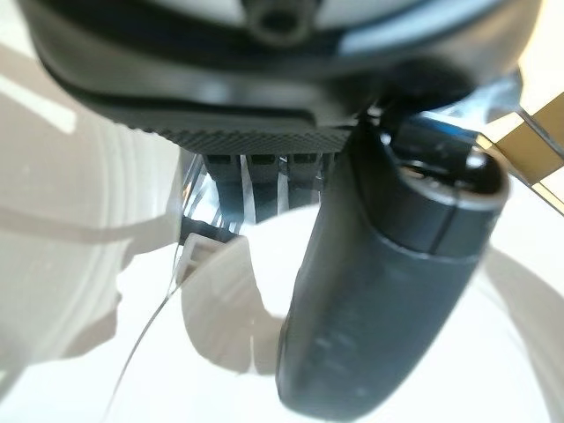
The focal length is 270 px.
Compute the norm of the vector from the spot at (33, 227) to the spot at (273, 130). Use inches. 5.0 in.
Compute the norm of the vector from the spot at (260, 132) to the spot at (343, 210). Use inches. 1.2 in.
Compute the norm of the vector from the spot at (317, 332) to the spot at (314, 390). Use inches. 1.0 in.
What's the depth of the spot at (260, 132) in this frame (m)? 0.066 m.
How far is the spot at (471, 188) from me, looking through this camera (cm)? 4.9 cm.
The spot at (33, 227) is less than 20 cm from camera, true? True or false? True.
